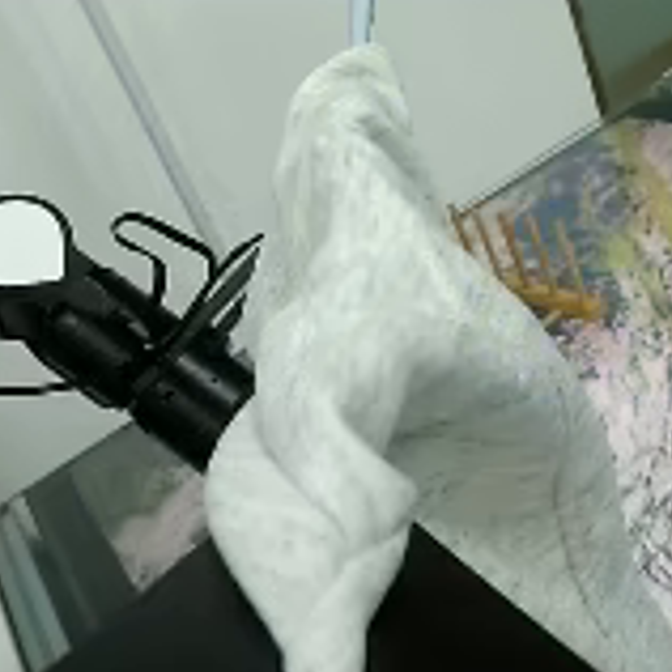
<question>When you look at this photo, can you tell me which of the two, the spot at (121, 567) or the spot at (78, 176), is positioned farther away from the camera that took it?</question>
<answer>The spot at (78, 176).</answer>
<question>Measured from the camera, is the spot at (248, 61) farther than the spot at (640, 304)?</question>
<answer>Yes.</answer>
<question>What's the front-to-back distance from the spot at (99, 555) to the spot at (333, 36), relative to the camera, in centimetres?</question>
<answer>22.0cm.</answer>
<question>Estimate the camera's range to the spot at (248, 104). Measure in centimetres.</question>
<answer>116.1cm.</answer>
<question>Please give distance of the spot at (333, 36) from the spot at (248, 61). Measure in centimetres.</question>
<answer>11.0cm.</answer>
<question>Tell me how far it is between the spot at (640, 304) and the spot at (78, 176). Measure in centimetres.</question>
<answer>60.9cm.</answer>
